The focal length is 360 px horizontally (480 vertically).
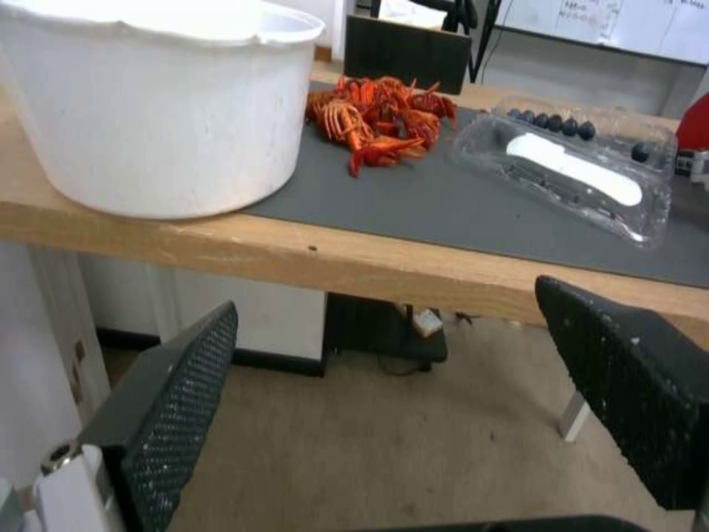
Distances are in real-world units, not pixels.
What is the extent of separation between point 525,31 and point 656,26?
34.16 inches

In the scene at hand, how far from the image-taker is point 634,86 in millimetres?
2789

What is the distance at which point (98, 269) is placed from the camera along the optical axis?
102.9 centimetres

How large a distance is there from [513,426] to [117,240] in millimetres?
1208

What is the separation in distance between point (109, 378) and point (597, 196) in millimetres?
1275

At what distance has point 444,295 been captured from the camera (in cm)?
24.3

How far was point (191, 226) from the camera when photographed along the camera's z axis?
24.1cm

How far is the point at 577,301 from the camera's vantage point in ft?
0.313

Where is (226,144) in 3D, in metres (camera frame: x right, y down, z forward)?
(-0.079, -0.058, 0.223)

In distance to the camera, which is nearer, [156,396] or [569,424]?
[156,396]

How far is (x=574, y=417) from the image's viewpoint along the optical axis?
3.673 ft

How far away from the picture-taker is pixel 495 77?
9.044 ft

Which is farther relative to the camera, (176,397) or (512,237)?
(512,237)

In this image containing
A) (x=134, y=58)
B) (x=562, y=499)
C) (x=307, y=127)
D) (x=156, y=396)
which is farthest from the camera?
(x=562, y=499)

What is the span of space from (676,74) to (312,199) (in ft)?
12.115

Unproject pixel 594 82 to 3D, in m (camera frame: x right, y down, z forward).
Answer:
(1.891, -1.090, 2.780)

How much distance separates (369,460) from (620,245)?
2.792 ft

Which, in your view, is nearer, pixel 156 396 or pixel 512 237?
pixel 156 396

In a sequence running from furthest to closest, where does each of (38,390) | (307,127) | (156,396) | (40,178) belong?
(38,390), (307,127), (40,178), (156,396)

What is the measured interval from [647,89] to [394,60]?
3198 millimetres

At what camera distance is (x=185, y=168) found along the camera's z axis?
0.219 metres

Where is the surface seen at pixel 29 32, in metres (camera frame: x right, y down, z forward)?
(-0.158, -0.086, 0.174)

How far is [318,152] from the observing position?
1.167 ft
